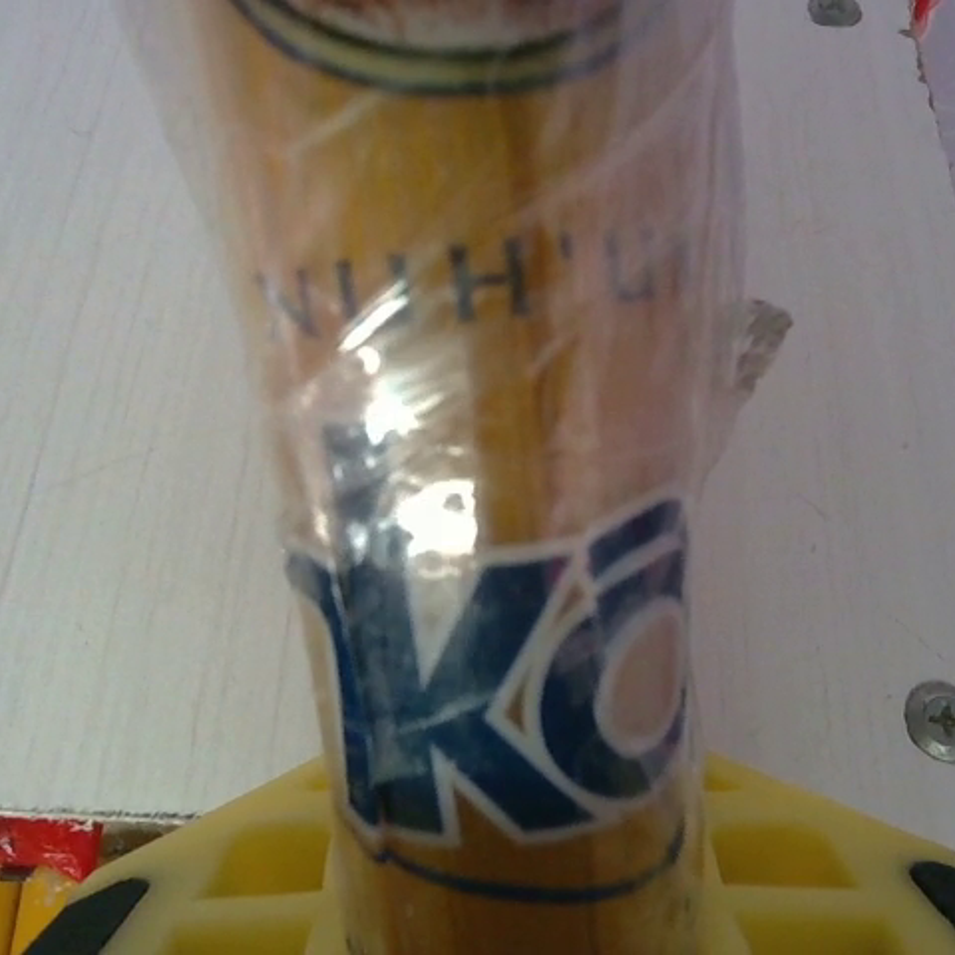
jaw alignment to the spaghetti package at <472, 203> ... 0.4 cm to the left; 6.7 cm up
